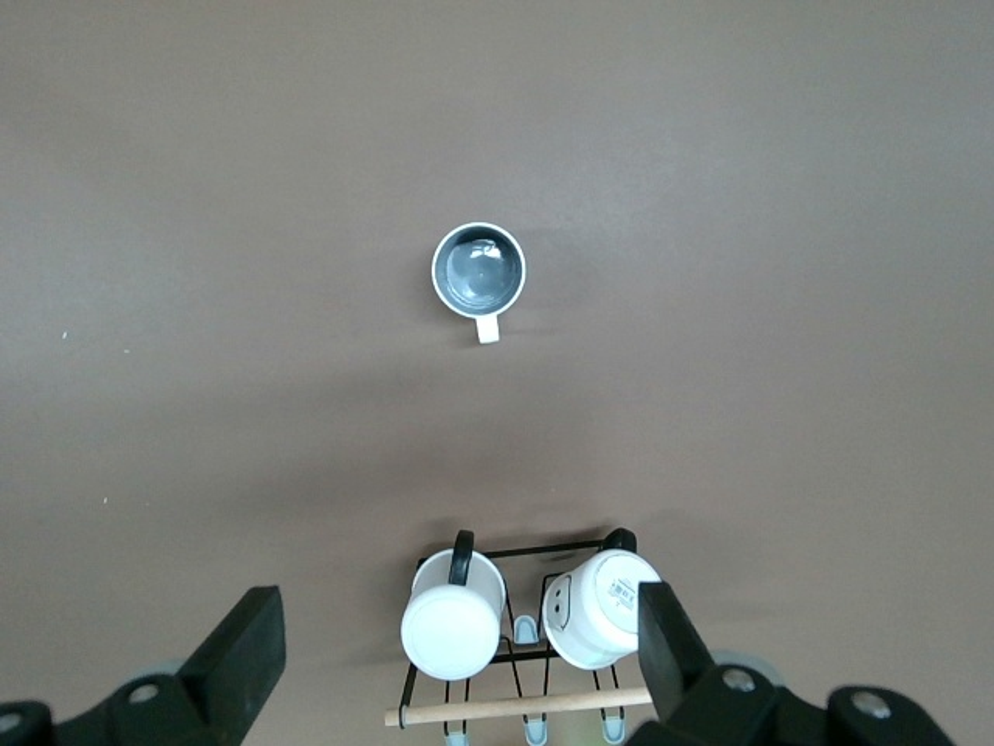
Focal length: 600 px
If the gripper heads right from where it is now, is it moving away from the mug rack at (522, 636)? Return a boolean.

False

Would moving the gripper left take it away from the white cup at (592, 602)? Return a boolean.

True

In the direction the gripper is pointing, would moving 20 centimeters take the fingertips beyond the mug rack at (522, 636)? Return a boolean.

False

